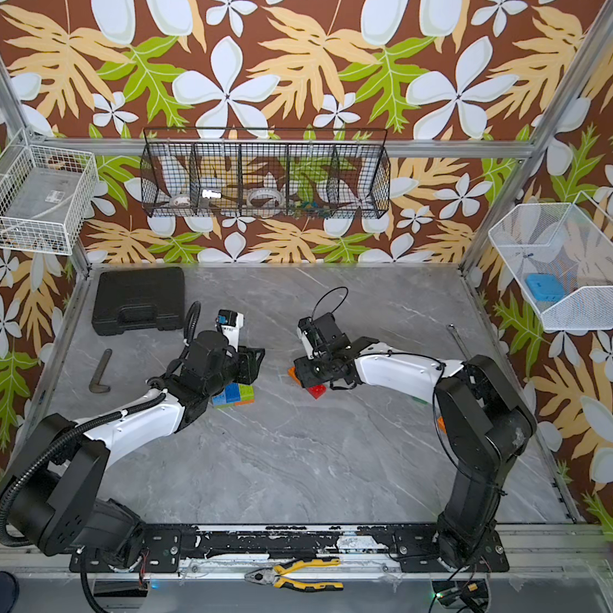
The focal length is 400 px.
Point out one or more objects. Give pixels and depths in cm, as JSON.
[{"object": "yellow black pliers", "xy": [272, 575], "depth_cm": 72.2}, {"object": "silver combination wrench", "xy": [451, 327], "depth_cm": 109.1}, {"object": "black base rail", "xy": [375, 548], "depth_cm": 76.9}, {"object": "black wire basket", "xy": [318, 173], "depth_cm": 98.6}, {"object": "blue sponge in basket", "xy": [545, 287], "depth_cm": 82.4}, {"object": "grey allen key", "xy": [95, 385], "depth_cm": 97.3}]
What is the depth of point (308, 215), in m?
0.955
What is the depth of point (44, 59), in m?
0.818
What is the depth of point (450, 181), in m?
1.048
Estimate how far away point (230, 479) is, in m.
0.846
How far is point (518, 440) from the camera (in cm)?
50.6
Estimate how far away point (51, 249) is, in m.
0.821
